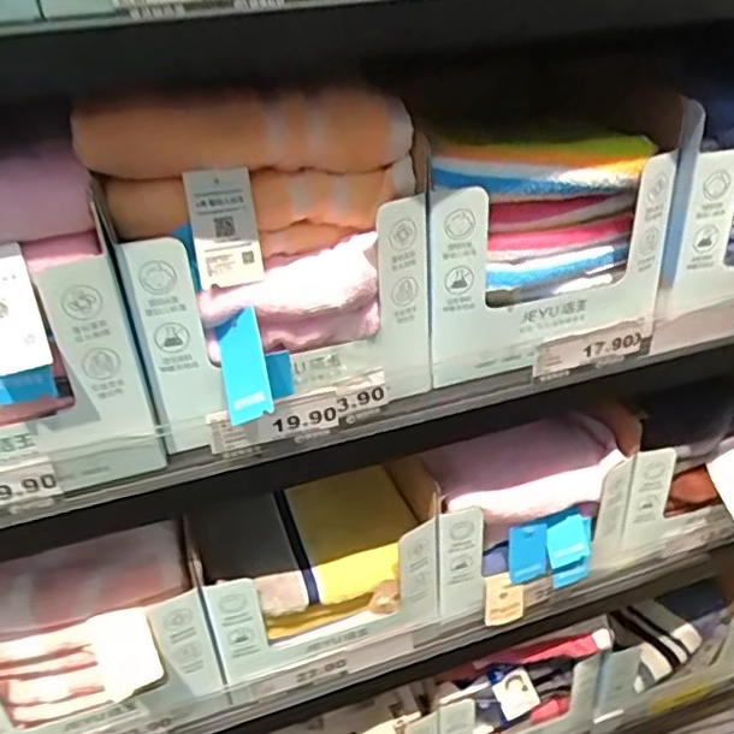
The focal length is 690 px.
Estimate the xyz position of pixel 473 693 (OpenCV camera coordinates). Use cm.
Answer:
(11.3, 34.8, 73.4)

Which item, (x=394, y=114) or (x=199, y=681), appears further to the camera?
(x=199, y=681)

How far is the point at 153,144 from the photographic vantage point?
391 millimetres

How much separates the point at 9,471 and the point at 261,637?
25.7cm

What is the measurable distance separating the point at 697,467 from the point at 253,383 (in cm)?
47.8

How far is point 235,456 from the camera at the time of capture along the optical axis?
47.9 cm

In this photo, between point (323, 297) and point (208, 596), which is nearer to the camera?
point (323, 297)

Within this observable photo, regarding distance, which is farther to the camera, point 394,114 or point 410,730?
point 410,730

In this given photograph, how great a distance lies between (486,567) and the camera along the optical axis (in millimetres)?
642

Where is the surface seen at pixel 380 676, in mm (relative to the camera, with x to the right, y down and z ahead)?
(13, 287, 638)

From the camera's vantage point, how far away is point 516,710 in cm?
75.1

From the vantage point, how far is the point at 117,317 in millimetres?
407

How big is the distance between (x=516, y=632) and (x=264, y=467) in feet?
1.163

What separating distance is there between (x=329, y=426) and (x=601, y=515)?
311 millimetres

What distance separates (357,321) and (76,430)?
19.4cm

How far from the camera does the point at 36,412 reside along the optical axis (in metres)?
0.430

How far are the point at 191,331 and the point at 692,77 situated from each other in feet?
1.544

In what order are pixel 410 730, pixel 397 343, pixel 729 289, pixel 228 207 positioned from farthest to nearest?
pixel 410 730, pixel 729 289, pixel 397 343, pixel 228 207

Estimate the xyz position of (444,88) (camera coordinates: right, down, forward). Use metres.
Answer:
(0.052, -0.186, 0.460)

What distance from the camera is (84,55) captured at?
0.331m

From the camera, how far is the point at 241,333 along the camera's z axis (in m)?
0.443

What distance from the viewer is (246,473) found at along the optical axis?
47.1cm

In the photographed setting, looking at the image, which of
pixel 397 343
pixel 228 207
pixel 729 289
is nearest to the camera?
pixel 228 207
